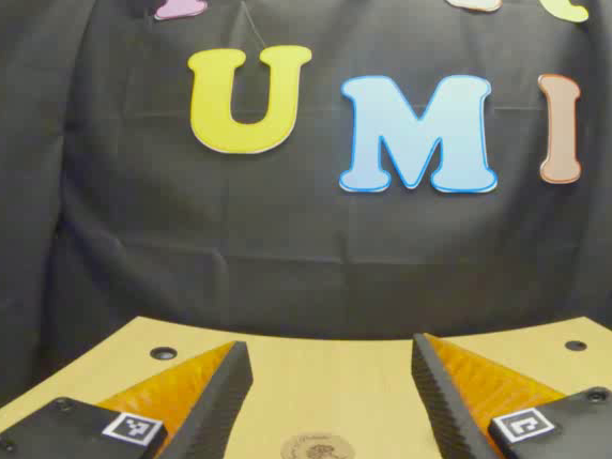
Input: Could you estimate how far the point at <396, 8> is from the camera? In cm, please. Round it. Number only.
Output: 81
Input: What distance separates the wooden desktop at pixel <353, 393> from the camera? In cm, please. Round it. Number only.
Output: 60
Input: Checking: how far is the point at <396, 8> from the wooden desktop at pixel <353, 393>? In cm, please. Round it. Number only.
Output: 116
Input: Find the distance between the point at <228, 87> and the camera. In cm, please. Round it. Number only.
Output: 88
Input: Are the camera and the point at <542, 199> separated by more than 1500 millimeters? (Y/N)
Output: N.
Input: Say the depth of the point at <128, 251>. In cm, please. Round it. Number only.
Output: 94
